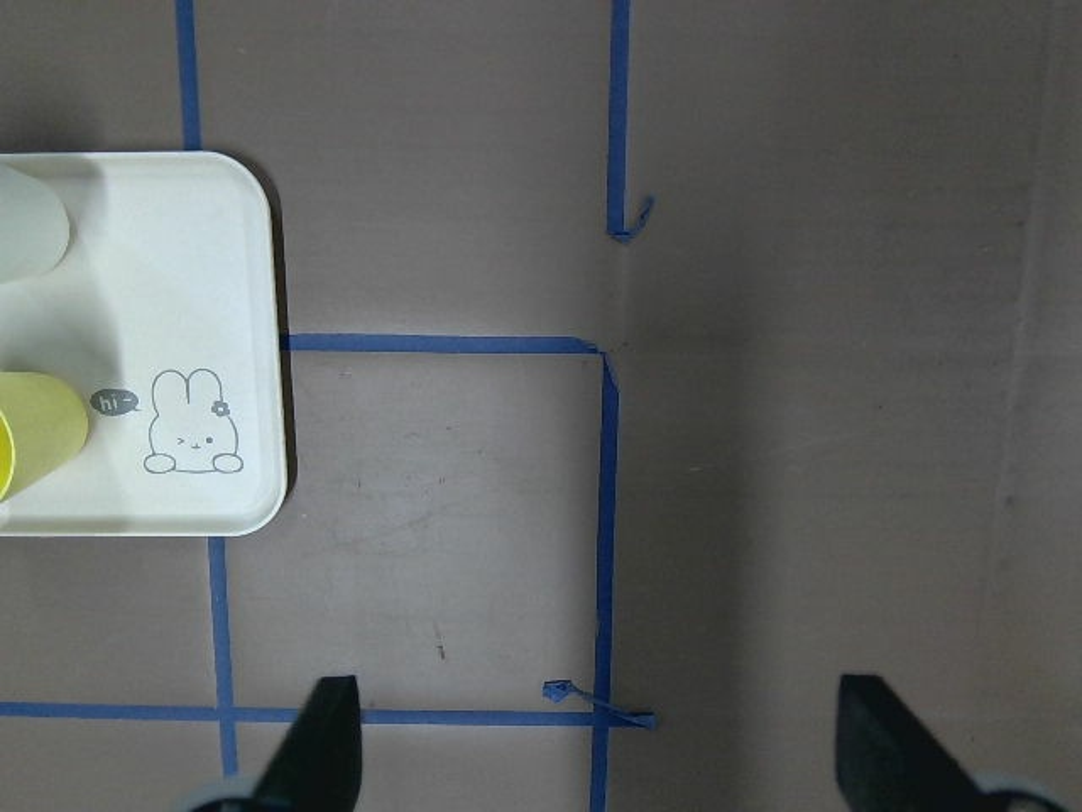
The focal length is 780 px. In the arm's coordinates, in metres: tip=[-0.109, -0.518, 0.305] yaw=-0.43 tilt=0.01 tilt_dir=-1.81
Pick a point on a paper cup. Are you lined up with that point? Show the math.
Paper cup: pixel (43, 413)
Going straight down, the gripper lands at: (568, 441)
Gap right in the picture ≈ -0.283 m
Gap up in the picture ≈ 0.029 m
Picture right, in the arm's axes = (cos(yaw), sin(yaw)) = (cos(-0.43), sin(-0.43)) = (0.909, -0.417)
Picture up, in the arm's axes = (-sin(yaw), cos(yaw)) = (0.417, 0.909)
Move = gap right × picture right + gap up × picture up = -0.283 × (0.909, -0.417) + 0.029 × (0.417, 0.909) = (-0.245, 0.144) m
Goal = tip + move = (-0.109, -0.518) + (-0.245, 0.144) = (-0.354, -0.374) m
Length of the move = √((-0.245)² + 0.144²) = 0.284 m
Lined up (within 0.02 m)? 0.284 ≥ 0.02, so no
